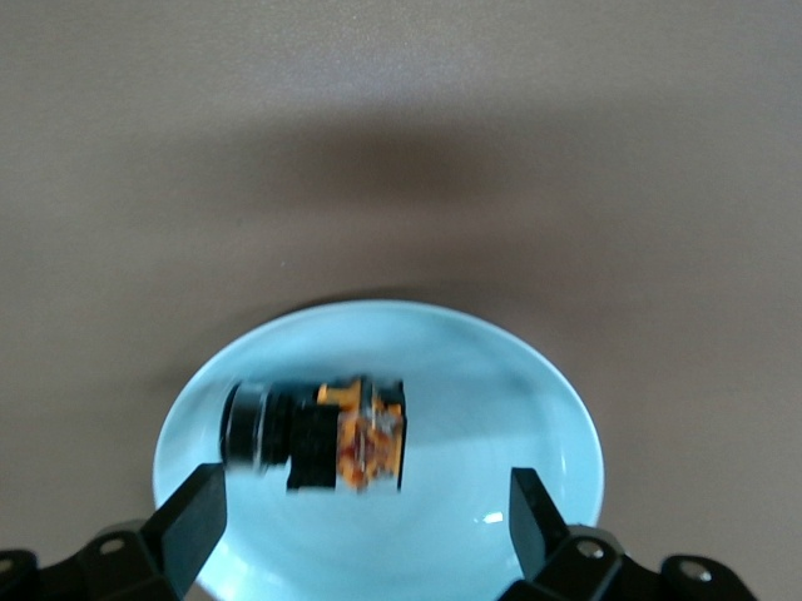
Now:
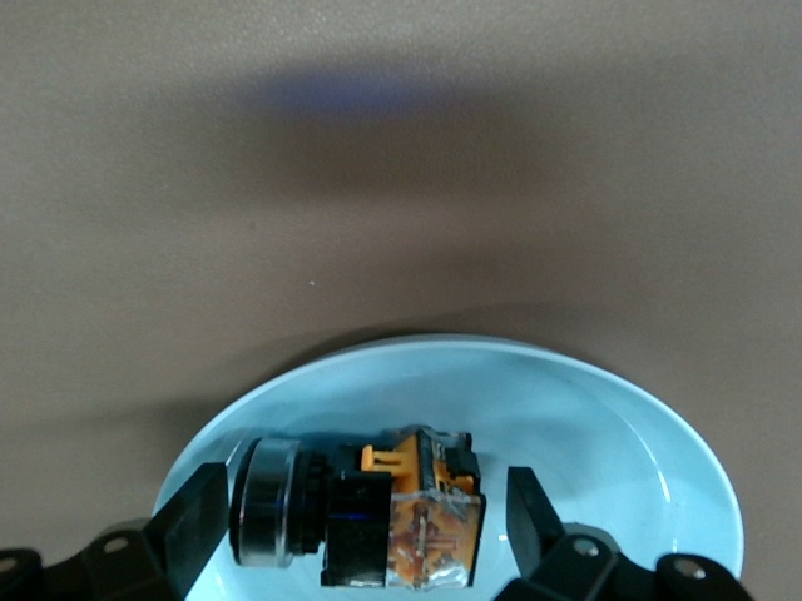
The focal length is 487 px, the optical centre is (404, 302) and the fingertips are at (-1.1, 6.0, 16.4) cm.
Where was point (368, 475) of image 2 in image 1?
[322, 405]
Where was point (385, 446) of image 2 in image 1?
[336, 385]
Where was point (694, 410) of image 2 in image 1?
[571, 364]
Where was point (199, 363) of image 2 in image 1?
[192, 327]
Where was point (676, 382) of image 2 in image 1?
[558, 343]
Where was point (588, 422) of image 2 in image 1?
[492, 372]
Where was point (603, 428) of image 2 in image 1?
[504, 378]
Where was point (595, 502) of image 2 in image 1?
[501, 438]
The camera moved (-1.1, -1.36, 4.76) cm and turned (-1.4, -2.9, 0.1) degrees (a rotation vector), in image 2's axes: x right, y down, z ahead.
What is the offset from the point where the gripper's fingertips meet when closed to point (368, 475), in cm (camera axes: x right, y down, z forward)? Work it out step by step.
Match in image 1: (322, 405)
Lens distortion: small
With the camera's turn undone = (322, 405) rotated by (1.4, 2.9, -0.1) degrees = (348, 392)
Shift in y = 392 - 475 = -83 px
Pixels from centre = 392 - 302 = 90 px
Depth = (focal length * move down - pixels from centre * move ahead) / shift = (487 * (-1.36) - 90 * 4.76) / (-83) = (-662.32 - 428.4) / (-83) = -1090.72 / (-83) = 13.1 cm
Right of the camera = (x - centre x) * depth / focal length = (368 - 404) * 13.1 / 487 = -1.0 cm
Down from the camera = (y - centre y) * depth / focal length = (475 - 302) * 13.1 / 487 = 4.7 cm
From the fingertips = (right, down, depth) - fingertips = (-1.0, 4.7, 13.1) - (-1.1, 6.0, 16.4) = (0.1, -1.3, -3.3) cm
Between the fingers? maybe
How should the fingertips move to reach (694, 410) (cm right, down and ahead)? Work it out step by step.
Match in image 1: (571, 364)
Lens distortion: small
With the camera's turn undone = (571, 364) rotated by (1.4, 2.9, -0.1) degrees = (599, 353)
Shift in x = 599 - 694 = -95 px
Pixels from centre = 599 - 404 = 195 px
Depth = (focal length * move right - pixels from centre * move ahead) / shift = (487 * (-1.1) - 195 * 4.76) / (-95) = (-535.7 - 928.2) / (-95) = -1463.9 / (-95) = 15.4 cm
Right of the camera = (x - centre x) * depth / focal length = (694 - 404) * 15.4 / 487 = 9.2 cm
Down from the camera = (y - centre y) * depth / focal length = (410 - 302) * 15.4 / 487 = 3.4 cm
From the fingertips = (right, down, depth) - fingertips = (9.2, 3.4, 15.4) - (-1.1, 6.0, 16.4) = (10.3, -2.6, -1.0) cm
Between the fingers? no
